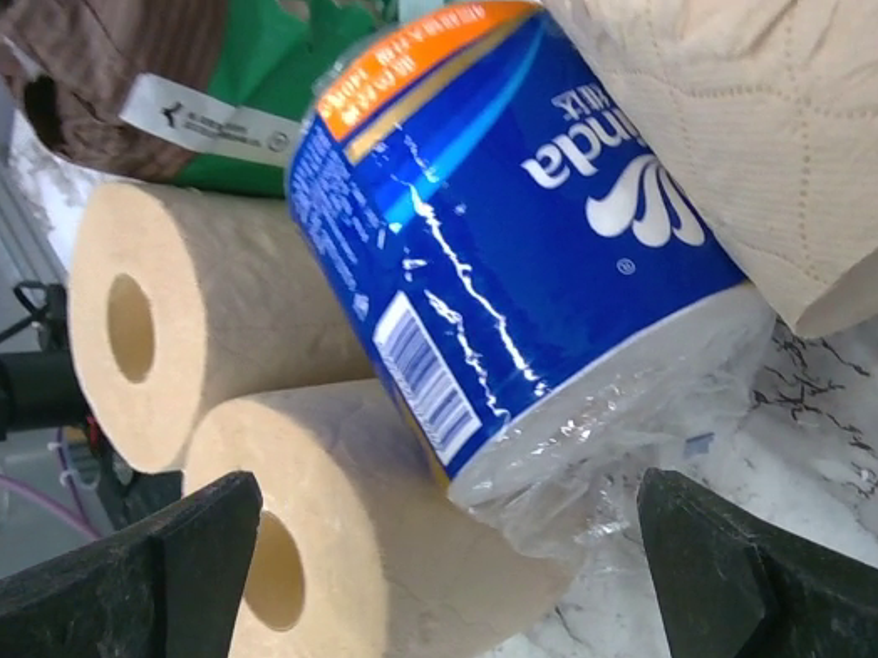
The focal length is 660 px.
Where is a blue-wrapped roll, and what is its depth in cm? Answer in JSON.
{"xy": [510, 230], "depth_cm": 14.6}
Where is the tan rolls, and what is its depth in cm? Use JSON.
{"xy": [227, 297], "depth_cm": 21.8}
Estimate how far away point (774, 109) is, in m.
0.11
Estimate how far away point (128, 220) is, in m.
0.24
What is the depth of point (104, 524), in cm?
55.7
